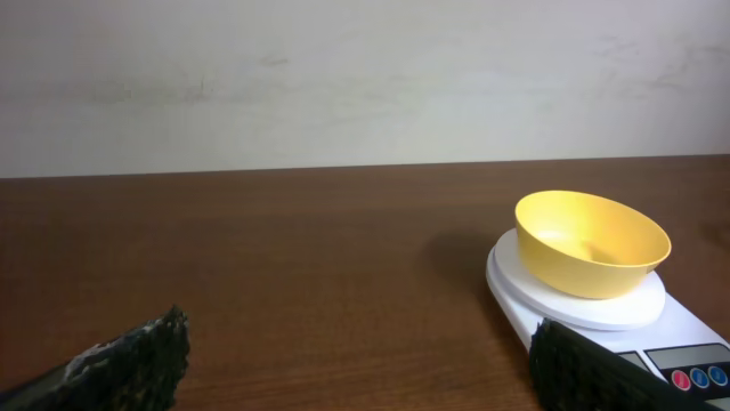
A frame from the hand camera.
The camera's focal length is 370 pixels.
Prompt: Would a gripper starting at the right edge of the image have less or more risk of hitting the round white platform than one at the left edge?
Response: more

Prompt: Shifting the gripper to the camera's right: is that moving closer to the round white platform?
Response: yes

